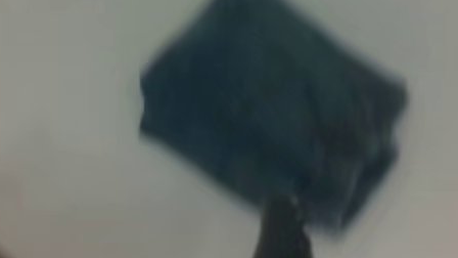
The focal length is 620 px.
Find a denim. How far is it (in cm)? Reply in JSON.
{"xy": [260, 98], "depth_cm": 65.4}
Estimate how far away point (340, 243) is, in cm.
10.1
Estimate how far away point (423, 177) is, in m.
0.618
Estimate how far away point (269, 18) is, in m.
0.693
